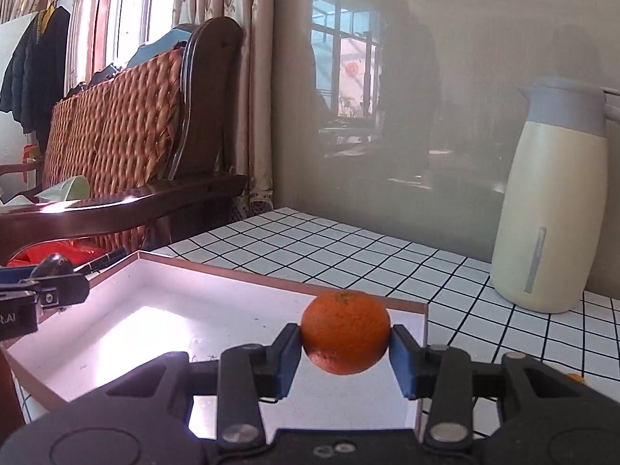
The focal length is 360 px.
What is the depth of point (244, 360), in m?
0.086
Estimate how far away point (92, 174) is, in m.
0.846
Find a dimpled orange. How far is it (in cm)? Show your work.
Location: (345, 327)
Opposite edges: (301, 332), (390, 332)
Apparent size = 390 − 301 = 89 px
True size ≈ 3.3 cm
Distance from the camera = focal length × true size ÷ apparent size = 360 × 3.3 ÷ 89 = 13.3 cm
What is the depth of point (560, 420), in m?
0.054
